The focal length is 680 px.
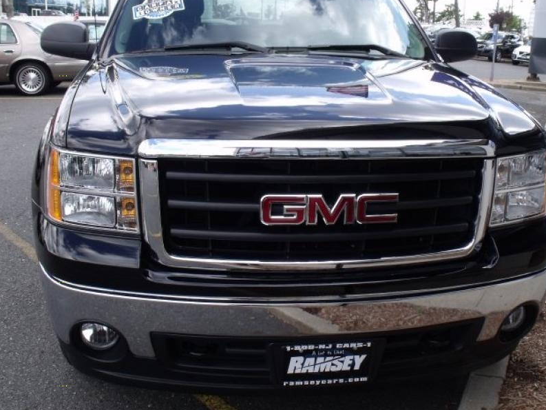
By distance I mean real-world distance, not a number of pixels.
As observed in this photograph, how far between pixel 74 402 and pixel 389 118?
1.82 m

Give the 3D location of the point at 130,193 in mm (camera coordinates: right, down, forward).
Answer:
(-482, -37, 2309)

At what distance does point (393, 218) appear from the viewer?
2353mm

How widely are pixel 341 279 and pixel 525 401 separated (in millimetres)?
1247

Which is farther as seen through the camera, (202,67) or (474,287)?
(202,67)

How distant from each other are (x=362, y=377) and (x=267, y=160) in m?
0.87

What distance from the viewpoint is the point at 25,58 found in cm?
1388

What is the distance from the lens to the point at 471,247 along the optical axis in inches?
97.3

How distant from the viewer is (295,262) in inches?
91.2

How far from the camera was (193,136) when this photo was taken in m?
2.26

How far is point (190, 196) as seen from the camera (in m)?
2.32

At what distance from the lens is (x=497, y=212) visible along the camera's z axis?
2530 millimetres

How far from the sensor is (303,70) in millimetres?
3013

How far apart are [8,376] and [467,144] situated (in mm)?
2284

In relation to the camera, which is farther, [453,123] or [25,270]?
[25,270]

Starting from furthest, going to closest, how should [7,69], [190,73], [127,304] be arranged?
1. [7,69]
2. [190,73]
3. [127,304]

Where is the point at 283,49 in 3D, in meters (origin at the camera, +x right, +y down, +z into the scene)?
(0.06, -0.83, 3.63)

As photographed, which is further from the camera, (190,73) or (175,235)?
(190,73)

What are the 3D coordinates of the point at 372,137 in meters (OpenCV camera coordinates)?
(0.34, -0.23, 2.32)

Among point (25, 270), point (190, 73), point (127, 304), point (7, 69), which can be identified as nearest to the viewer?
point (127, 304)

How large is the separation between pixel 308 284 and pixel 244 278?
0.72ft

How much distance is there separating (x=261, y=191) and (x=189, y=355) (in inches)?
25.4

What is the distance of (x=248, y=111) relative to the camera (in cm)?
237
